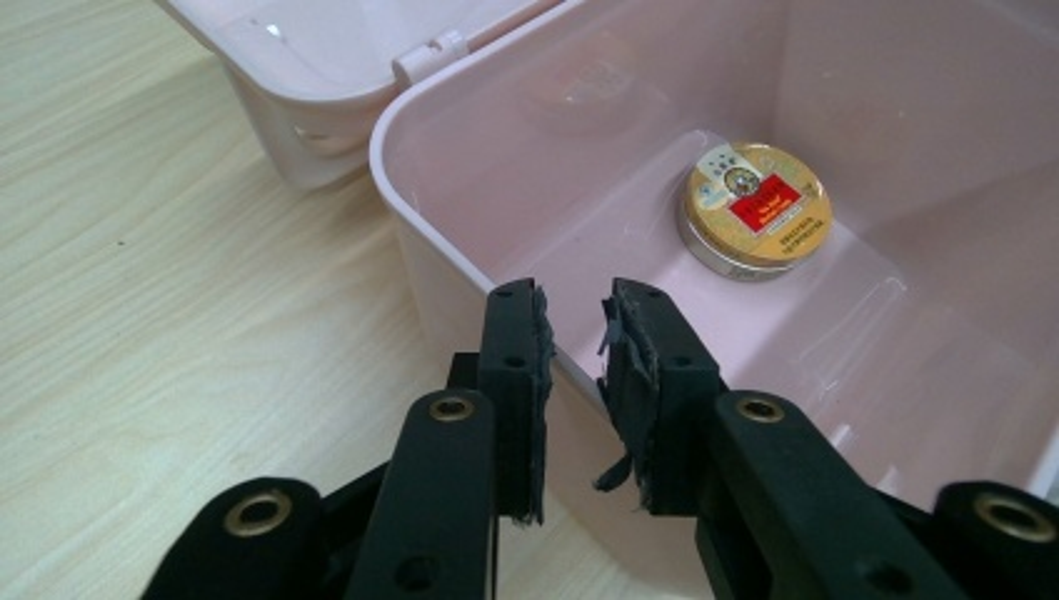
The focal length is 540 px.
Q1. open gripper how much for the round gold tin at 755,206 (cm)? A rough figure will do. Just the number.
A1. 7

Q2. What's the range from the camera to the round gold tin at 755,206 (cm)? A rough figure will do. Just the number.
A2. 26

